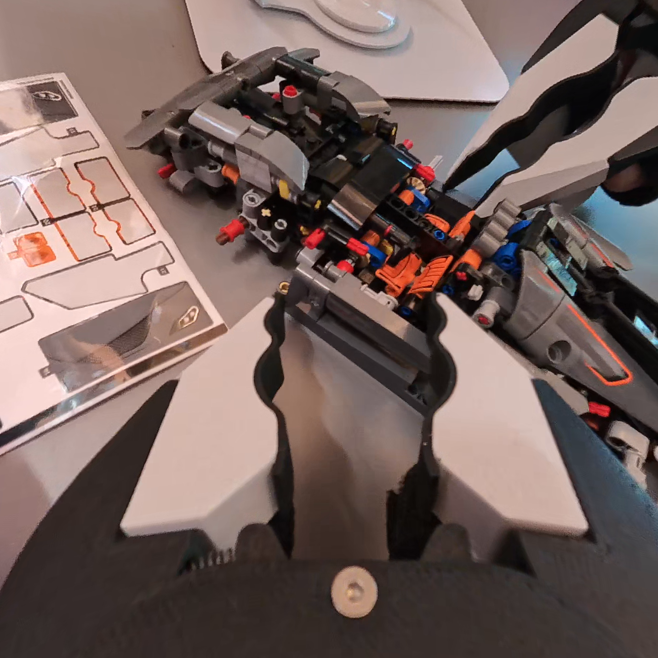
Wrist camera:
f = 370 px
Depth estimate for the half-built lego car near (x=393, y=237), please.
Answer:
6 in
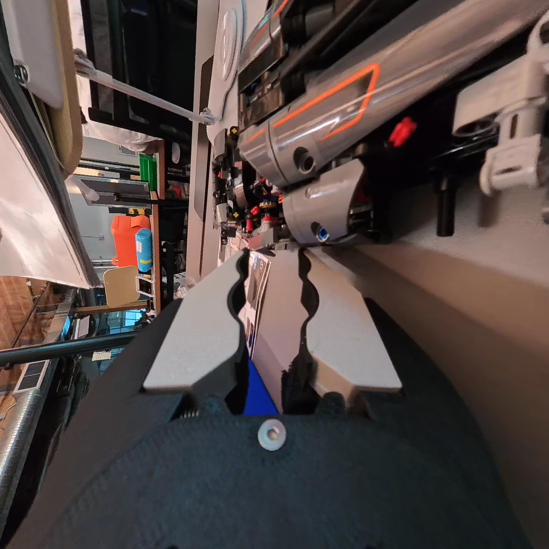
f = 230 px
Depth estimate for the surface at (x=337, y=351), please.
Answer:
3 in
